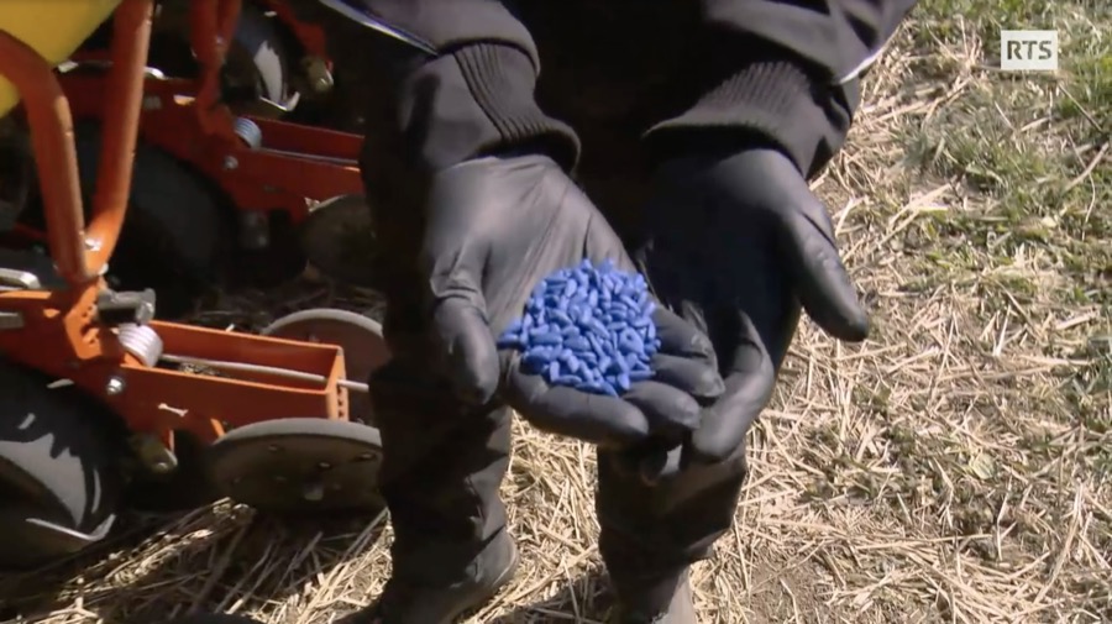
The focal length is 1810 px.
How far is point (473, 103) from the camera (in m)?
1.041
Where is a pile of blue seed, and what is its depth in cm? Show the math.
Position in the image: (587, 329)
Opposite edges: (499, 337), (655, 325)
Apparent span = √((655 − 499)² + (337 − 325)²) = 156 px
Actual span ≈ 9.2 cm
Depth = focal length × actual span ÷ apparent span = 1810 × 9.2 ÷ 156 = 106.7 cm
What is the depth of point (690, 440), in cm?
99.1
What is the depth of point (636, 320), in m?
1.065
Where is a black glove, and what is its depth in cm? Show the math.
Position in the image: (744, 279)
Opposite edges: (734, 452), (749, 151)
Apparent span = √((749 − 734)² + (452 − 151)²) = 301 px
Actual span ≈ 17.7 cm
Depth = focal length × actual span ÷ apparent span = 1810 × 17.7 ÷ 301 = 106.4 cm
